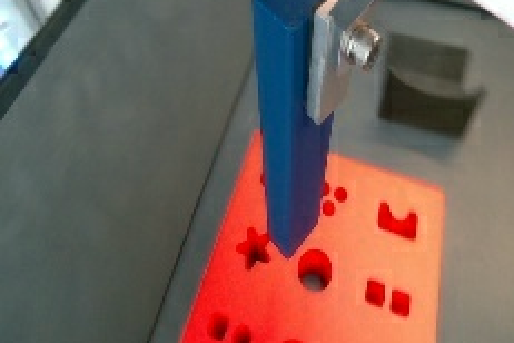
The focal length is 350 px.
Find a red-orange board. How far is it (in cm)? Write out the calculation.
Location: (341, 332)
Opposite edges: (211, 264), (434, 334)
Apparent size = √((434 − 211)² + (334 − 264)²) = 234 px
Physical size ≈ 22.5 cm
Depth = focal length × physical size / apparent size = 350 × 22.5 / 234 = 33.7 cm
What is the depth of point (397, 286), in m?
0.349
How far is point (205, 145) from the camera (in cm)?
47.4
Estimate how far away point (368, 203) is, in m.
0.391
